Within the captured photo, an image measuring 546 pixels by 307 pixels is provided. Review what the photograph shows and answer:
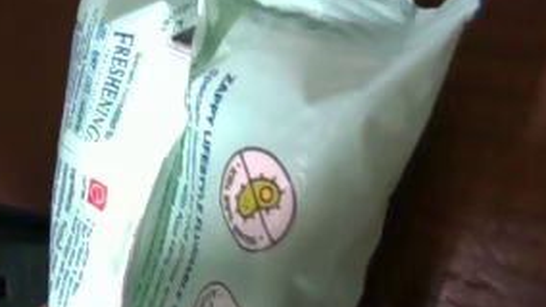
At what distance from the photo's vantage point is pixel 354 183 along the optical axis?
80 mm

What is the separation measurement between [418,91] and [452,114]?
0.015 meters

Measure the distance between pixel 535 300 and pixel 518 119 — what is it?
24 millimetres

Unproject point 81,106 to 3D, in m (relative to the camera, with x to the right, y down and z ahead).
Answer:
(-0.035, -0.009, 0.111)

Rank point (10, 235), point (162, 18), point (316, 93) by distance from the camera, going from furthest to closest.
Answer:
point (10, 235), point (162, 18), point (316, 93)

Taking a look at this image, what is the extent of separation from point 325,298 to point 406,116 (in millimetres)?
25

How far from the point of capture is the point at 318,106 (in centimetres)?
8.0

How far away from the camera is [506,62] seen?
0.300 feet

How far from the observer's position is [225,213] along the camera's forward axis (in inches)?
3.29

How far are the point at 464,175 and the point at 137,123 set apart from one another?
0.050m

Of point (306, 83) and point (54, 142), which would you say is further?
point (54, 142)

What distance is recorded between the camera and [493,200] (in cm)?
9.2

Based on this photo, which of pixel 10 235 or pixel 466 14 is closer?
pixel 466 14

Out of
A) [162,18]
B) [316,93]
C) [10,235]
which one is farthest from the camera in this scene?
[10,235]

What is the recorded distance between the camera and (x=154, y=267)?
9.1 cm

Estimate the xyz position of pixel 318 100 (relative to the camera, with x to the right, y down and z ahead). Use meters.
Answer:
(0.005, -0.007, 0.081)

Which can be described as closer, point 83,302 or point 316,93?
point 316,93

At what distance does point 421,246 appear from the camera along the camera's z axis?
9.8cm

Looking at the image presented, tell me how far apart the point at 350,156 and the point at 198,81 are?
2.4 cm

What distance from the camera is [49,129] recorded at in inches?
5.99

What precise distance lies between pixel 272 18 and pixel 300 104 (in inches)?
0.65

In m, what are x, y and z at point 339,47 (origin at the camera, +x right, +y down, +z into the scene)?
(0.008, -0.014, 0.086)

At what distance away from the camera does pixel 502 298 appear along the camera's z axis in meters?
0.091
